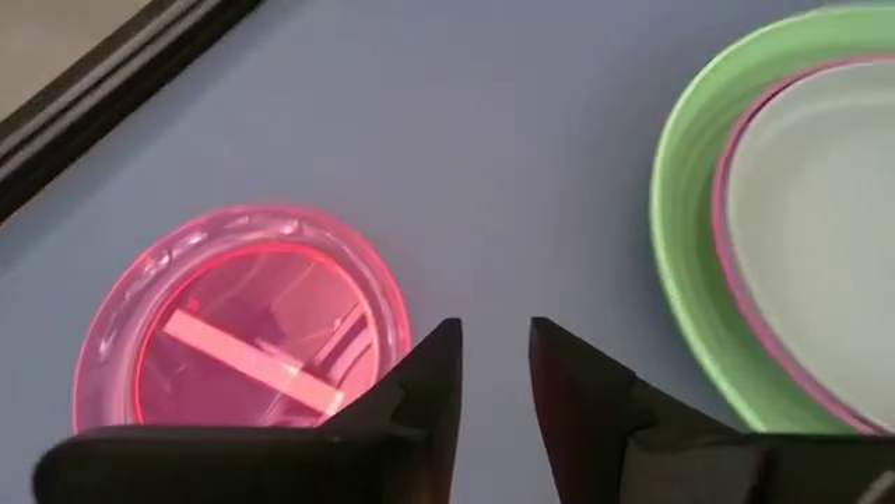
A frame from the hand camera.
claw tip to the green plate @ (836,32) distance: 260 mm
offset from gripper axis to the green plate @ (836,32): 187 mm right, then 85 mm up
